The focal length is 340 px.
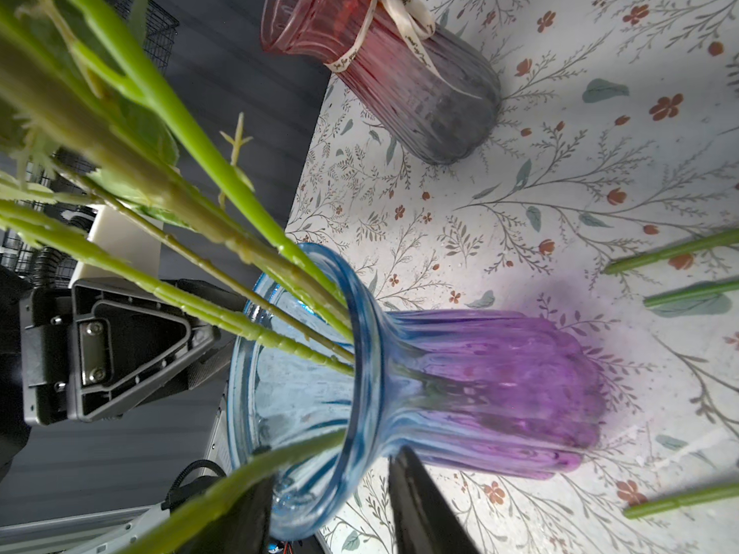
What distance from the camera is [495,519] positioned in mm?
274

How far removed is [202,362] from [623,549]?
0.903 ft

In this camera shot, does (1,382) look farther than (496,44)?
No

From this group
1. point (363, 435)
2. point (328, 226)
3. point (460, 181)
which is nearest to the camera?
point (363, 435)

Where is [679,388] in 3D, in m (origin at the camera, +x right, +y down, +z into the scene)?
(0.180, 0.061, 0.220)

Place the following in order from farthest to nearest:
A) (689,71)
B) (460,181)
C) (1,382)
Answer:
(460,181) > (689,71) > (1,382)

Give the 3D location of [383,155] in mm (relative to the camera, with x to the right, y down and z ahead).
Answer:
(15, -156, 464)

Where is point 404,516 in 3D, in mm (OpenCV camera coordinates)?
(8, 55, 84)

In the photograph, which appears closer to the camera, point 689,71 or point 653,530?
point 653,530

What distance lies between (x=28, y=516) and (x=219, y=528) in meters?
0.80

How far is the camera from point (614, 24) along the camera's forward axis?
28.6 cm

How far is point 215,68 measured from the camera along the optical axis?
21.61 inches

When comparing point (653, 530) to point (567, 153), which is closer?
point (653, 530)

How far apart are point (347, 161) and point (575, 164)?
323mm

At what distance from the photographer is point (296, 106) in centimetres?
65.5

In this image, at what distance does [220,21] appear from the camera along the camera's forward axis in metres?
0.54

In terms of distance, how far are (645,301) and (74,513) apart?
879 millimetres

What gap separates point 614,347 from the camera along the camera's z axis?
24.5cm

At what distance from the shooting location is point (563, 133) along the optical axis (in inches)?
11.73

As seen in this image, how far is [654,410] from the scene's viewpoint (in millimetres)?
225

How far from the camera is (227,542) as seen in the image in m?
0.06

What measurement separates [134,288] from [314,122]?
0.61 meters

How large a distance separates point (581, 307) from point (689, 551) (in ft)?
0.44
